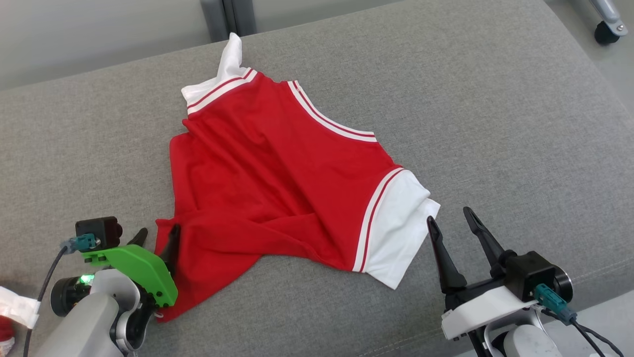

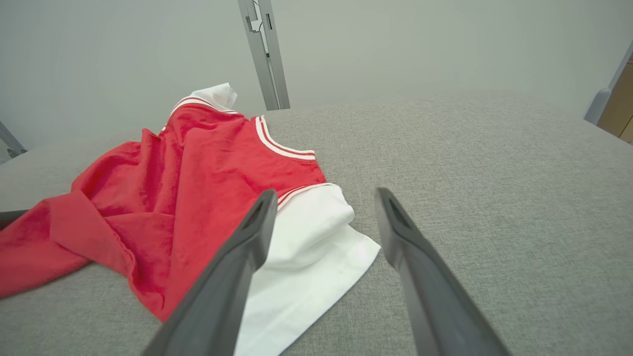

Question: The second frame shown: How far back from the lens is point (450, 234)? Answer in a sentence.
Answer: I'd estimate 7.5 inches.

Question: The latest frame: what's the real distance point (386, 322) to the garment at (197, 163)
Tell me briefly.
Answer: Just about 8.8 inches.

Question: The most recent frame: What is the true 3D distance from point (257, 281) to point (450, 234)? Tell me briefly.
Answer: About 6.0 inches, straight-line.

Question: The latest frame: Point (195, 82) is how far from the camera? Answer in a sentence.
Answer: It's 28.0 inches away.

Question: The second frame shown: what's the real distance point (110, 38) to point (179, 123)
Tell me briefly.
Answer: Best guess: 22.7 inches.

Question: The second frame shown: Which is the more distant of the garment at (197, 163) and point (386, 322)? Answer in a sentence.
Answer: It would be the garment at (197, 163).

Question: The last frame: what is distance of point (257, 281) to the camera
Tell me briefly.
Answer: Roughly 7.0 inches.

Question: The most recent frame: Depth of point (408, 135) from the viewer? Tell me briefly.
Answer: Depth: 12.2 inches.

